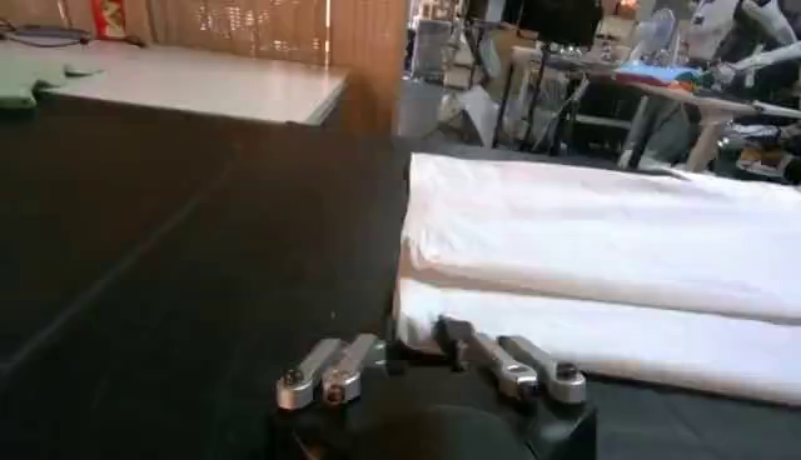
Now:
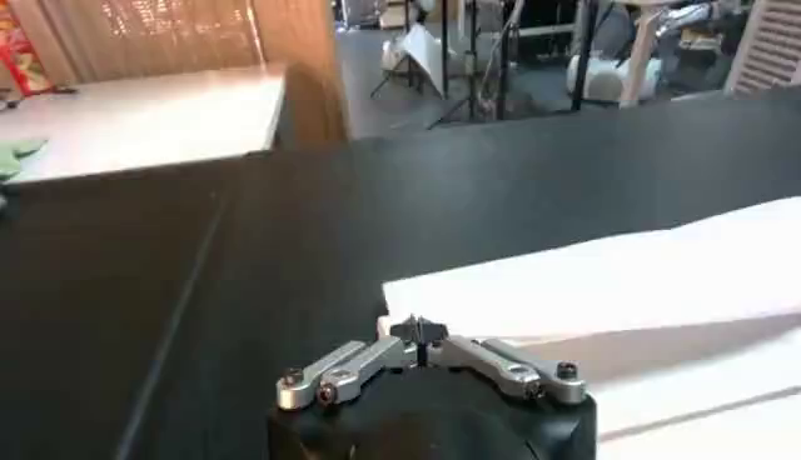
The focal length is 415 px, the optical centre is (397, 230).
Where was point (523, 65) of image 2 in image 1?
[574, 149]
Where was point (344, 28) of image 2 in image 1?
[409, 77]
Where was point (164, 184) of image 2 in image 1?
[194, 126]
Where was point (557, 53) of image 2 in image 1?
[609, 146]
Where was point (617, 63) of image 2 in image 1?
[670, 165]
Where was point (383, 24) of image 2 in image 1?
[447, 81]
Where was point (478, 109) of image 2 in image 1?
hidden
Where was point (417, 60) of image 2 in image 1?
[471, 119]
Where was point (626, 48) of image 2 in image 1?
[682, 152]
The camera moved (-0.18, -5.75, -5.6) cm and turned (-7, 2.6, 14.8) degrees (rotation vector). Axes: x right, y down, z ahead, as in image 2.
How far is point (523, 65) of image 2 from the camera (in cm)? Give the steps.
In image 1: (574, 149)
Lens distortion: small
With the camera's turn undone = (574, 149) rotated by (7, -2.6, -14.8) degrees = (525, 56)
Disparity in y = 56 - 65 = -9 px, too small to triangulate
Depth by eye ≈ 375.2 cm
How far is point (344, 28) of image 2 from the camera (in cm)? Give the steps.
In image 1: (409, 77)
Lens distortion: small
With the camera's turn undone = (409, 77) rotated by (7, -2.6, -14.8) degrees = (342, 21)
Disparity in y = 21 - 28 = -7 px, too small to triangulate
Depth by eye ≈ 598.5 cm
